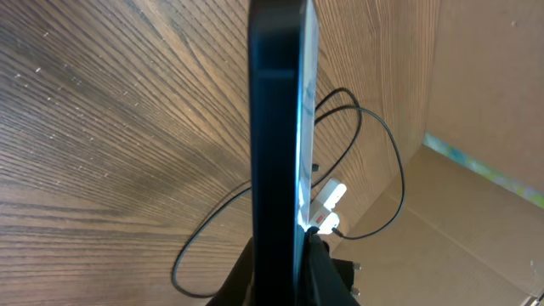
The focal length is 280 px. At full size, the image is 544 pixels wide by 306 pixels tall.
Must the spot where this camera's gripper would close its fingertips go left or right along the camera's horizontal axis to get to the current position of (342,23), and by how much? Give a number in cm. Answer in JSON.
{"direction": "right", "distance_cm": 8.5}

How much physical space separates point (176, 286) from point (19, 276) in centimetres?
20.3

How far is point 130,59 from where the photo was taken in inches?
7.96

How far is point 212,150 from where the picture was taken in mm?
307

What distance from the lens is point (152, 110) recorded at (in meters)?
0.23

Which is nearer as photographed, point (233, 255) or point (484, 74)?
point (233, 255)

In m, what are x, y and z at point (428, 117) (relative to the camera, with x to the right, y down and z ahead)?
(0.454, -0.104, 0.799)

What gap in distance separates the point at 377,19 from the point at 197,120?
28.6 centimetres

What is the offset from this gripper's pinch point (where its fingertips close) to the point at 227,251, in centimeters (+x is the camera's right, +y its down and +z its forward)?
(-7.3, 12.5, 35.3)

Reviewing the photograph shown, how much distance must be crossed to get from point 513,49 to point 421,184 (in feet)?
1.72

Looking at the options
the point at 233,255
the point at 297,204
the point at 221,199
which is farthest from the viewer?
the point at 233,255

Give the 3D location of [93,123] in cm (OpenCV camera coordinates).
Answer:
(-13.7, -2.3, 20.9)

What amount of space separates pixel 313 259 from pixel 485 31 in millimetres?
577

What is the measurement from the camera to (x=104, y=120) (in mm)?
213

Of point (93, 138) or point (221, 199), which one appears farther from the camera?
point (221, 199)

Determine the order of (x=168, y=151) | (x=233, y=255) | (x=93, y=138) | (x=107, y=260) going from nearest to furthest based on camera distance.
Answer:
(x=93, y=138), (x=168, y=151), (x=107, y=260), (x=233, y=255)

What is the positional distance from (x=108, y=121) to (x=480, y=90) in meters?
0.69

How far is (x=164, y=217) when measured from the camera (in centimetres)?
31.3

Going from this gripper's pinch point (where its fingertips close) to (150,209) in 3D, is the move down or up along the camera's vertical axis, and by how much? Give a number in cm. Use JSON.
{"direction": "down", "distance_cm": 2.6}

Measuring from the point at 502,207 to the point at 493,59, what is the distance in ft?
1.66

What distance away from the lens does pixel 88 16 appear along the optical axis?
17.3 cm

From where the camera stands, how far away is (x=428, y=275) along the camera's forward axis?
0.79m

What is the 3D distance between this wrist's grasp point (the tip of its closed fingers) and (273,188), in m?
0.04

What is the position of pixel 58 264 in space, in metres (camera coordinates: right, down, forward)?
(-0.200, 0.104, 0.255)

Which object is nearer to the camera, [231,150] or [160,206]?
[160,206]

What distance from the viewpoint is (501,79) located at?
52.1 cm

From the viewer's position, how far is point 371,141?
0.60 metres
